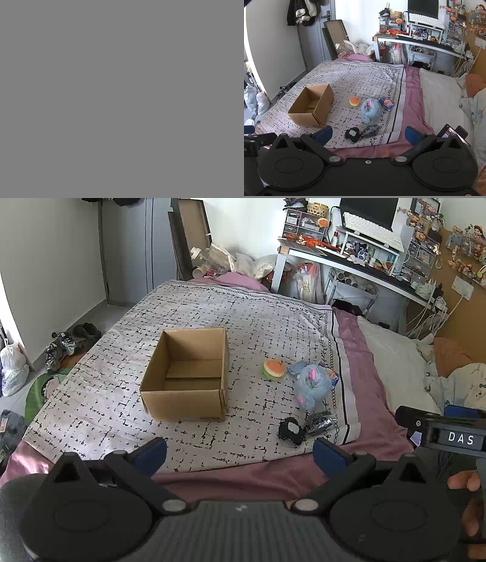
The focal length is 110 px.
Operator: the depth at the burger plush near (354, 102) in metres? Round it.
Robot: 0.51
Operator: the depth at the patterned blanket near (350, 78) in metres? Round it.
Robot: 0.74
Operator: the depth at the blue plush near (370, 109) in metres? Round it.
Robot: 0.44
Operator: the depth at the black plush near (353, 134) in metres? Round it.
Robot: 0.39
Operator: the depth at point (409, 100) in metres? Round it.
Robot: 0.54
